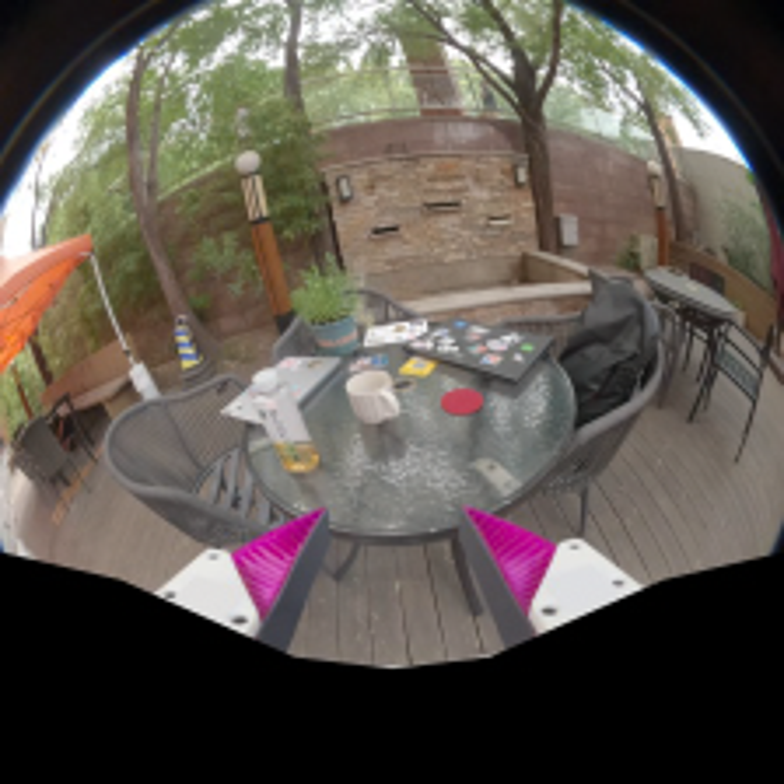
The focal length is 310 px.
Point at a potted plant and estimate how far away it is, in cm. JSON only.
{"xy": [323, 299], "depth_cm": 88.6}
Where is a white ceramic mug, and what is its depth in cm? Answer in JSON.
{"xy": [372, 397], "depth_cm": 57.4}
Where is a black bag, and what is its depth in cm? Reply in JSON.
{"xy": [614, 348], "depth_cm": 63.6}
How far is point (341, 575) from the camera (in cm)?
104.1
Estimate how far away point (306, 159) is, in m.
2.32
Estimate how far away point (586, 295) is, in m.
2.12
